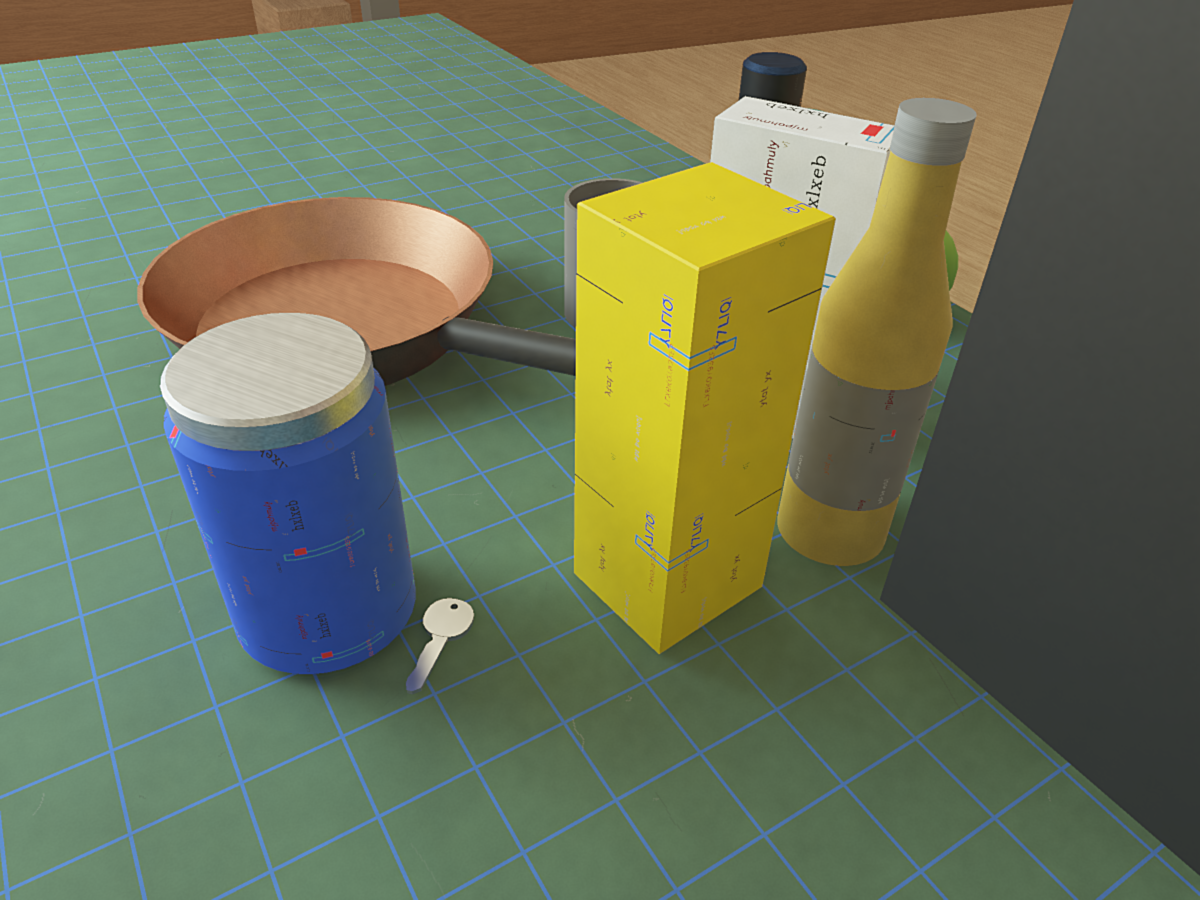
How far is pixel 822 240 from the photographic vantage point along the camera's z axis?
34.4 centimetres

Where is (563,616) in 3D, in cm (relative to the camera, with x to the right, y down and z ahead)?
(-1.8, 8.3, 45.3)

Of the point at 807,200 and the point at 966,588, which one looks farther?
the point at 807,200

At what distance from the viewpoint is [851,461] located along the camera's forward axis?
44.1cm

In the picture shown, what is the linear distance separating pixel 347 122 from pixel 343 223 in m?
0.321

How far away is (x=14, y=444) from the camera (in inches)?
21.53

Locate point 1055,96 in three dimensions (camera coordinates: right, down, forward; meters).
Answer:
(0.096, -0.075, 0.191)

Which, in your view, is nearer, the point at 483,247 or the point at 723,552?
the point at 723,552

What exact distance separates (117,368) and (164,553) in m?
0.197

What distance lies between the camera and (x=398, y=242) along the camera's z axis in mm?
728

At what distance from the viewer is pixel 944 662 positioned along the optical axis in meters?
0.436

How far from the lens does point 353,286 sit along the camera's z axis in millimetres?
699

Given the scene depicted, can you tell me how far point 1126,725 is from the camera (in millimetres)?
228

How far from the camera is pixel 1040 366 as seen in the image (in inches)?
8.46

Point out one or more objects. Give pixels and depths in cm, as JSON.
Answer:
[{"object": "bottle", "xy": [877, 349], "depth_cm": 40.1}, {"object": "jar", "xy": [293, 487], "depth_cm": 34.7}]

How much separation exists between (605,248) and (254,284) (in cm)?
44.8

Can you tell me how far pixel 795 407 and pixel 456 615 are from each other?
193 millimetres
